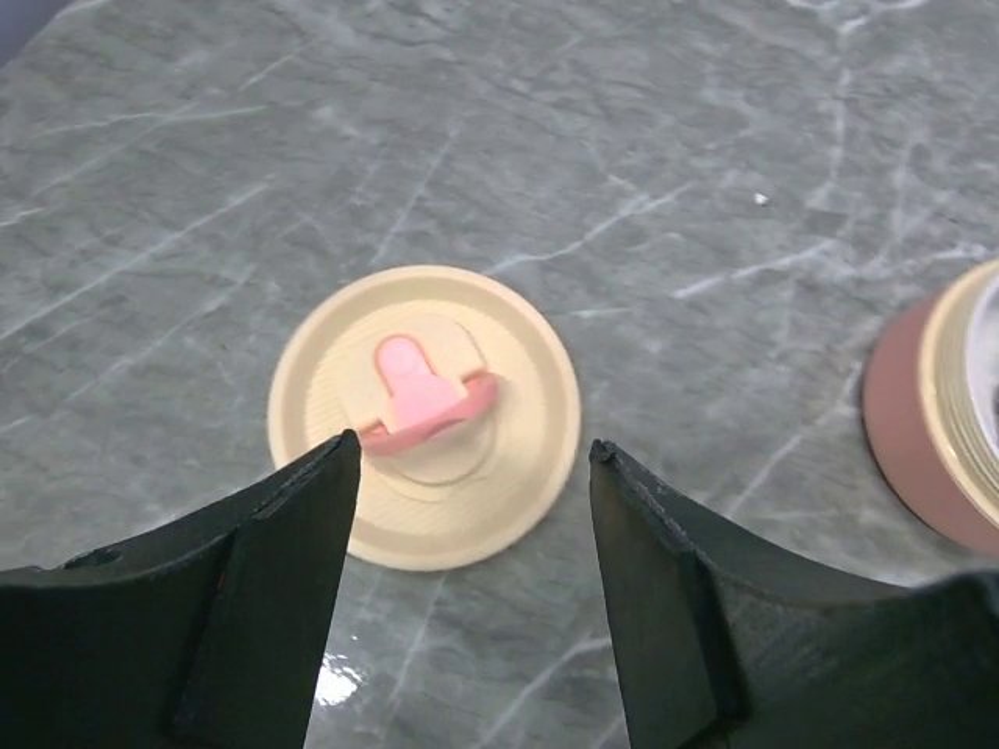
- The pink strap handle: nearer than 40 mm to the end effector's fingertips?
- no
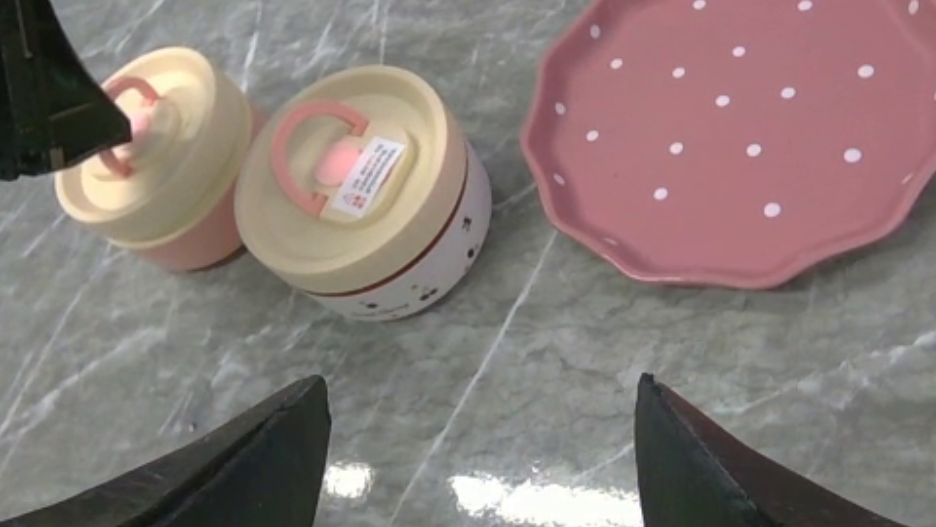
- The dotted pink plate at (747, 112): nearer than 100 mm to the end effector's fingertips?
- no
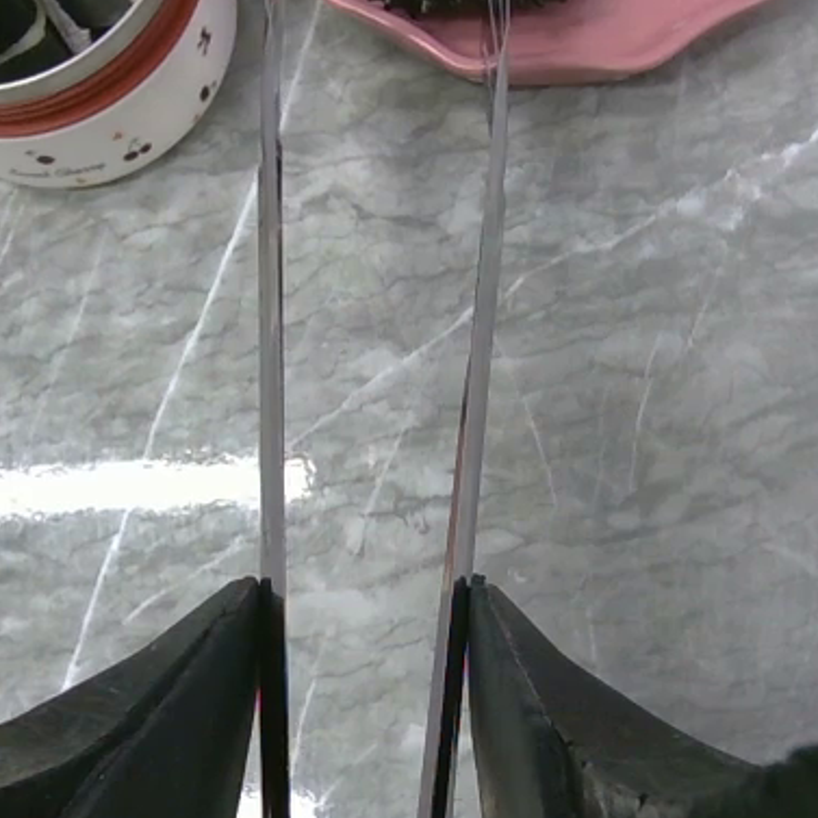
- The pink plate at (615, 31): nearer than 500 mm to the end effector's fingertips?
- yes
